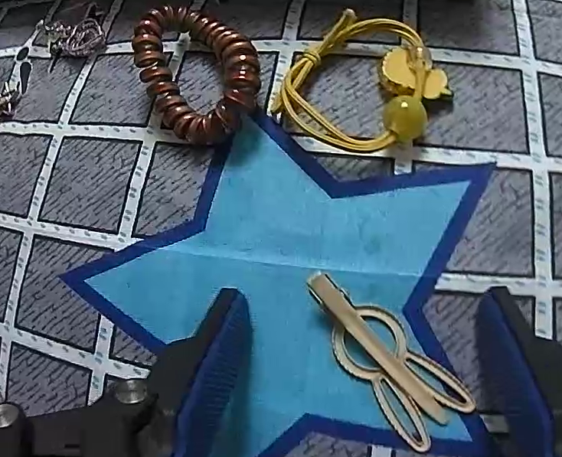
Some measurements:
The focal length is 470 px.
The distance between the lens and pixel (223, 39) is 15.1 cm.
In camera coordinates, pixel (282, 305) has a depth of 13.2 cm.
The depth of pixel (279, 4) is 16.8 cm.
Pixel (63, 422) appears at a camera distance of 7.7 cm.
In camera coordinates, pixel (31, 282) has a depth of 15.1 cm.
